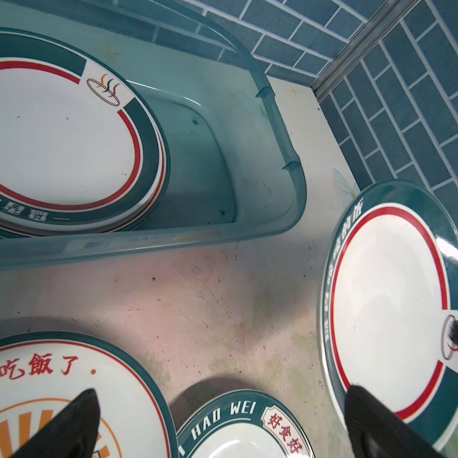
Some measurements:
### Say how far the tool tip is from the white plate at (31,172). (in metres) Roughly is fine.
0.22 m away.

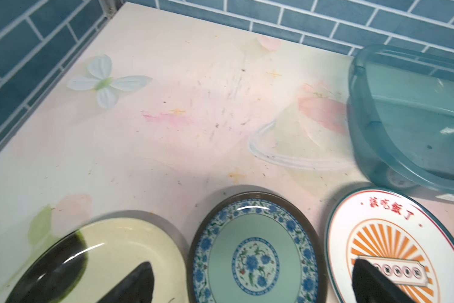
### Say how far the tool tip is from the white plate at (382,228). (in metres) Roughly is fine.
0.26 m away.

